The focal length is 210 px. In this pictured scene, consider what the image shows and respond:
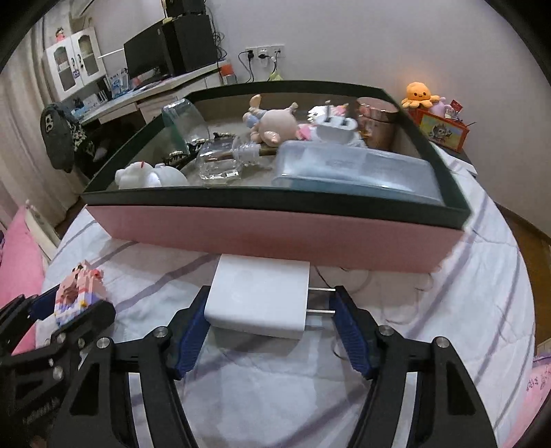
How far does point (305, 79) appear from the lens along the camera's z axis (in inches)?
38.44

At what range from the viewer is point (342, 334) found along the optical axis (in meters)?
0.090

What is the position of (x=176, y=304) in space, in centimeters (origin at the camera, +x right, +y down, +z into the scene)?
(-6.2, 4.4, 12.3)

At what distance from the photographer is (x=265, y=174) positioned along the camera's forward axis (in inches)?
7.30

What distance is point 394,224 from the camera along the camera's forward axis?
89 mm

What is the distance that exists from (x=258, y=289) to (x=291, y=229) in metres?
0.034

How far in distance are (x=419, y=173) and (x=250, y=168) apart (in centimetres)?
14.8

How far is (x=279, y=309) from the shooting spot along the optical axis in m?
0.093

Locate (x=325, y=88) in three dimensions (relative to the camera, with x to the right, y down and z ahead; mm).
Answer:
(70, -195, 224)

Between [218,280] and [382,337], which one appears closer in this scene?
[382,337]

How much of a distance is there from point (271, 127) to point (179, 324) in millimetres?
181

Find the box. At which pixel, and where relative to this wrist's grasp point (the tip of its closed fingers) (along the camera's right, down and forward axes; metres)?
(276, 237), offset (0.001, -0.036, -0.016)

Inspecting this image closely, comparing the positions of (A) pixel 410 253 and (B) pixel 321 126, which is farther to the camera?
(B) pixel 321 126

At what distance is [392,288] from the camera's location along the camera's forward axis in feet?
0.376

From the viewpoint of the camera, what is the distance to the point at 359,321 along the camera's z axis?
0.080 metres

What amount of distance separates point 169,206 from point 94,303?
0.260 ft

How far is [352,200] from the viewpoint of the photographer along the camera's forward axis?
0.280ft

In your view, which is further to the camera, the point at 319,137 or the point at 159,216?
the point at 319,137

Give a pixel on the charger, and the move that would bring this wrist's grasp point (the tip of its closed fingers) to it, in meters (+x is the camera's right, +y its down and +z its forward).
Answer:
[258, 300], offset (-0.007, -0.007, -0.032)
